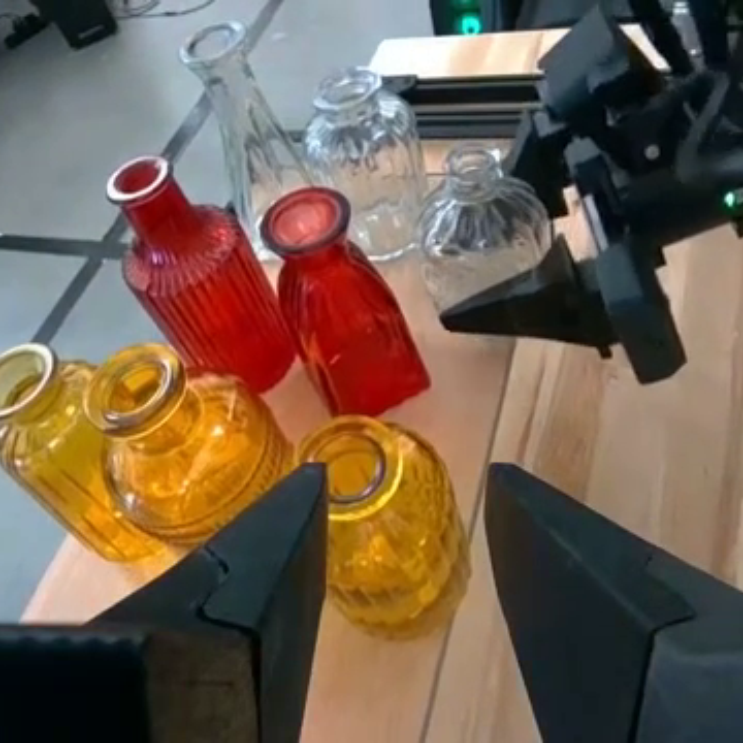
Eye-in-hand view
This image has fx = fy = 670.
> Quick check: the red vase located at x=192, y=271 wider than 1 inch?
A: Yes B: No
A
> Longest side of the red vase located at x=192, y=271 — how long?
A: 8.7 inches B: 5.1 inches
B
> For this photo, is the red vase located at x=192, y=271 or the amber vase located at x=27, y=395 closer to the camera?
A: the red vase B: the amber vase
B
